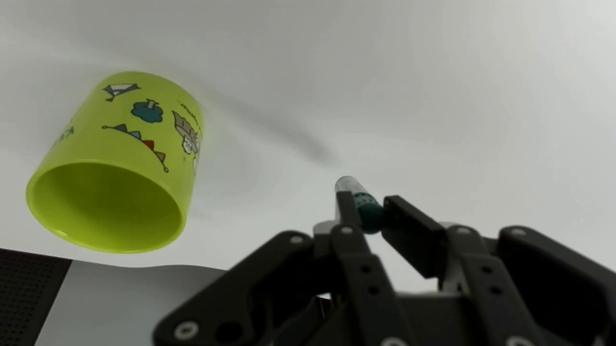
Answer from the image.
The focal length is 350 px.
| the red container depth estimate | no red container visible |
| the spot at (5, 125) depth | 26 centimetres |
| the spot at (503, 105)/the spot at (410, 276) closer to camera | the spot at (410, 276) |
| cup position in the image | (144, 134) |
